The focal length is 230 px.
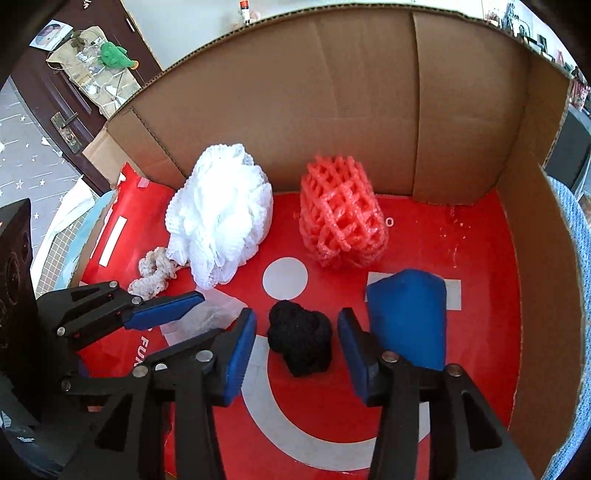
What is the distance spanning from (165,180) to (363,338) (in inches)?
9.72

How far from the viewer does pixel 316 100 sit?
108 mm

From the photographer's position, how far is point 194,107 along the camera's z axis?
4.92 inches

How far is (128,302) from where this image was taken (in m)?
0.116

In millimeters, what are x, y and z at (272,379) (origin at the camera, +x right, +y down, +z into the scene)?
(-14, 75, 124)

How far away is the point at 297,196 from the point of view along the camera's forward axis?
0.186 metres

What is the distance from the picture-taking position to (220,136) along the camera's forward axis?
0.149 metres

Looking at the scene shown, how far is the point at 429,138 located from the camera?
4.10 inches

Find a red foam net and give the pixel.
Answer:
[341,218]

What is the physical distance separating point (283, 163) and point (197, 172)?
68 mm

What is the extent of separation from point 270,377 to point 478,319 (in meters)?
0.135

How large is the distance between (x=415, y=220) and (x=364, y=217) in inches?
2.88

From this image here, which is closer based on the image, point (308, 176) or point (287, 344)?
point (287, 344)

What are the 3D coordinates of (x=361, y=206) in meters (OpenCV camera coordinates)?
(0.031, -0.023, 0.102)

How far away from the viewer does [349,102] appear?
10.3 centimetres

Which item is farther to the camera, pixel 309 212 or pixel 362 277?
pixel 362 277

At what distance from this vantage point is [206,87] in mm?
109
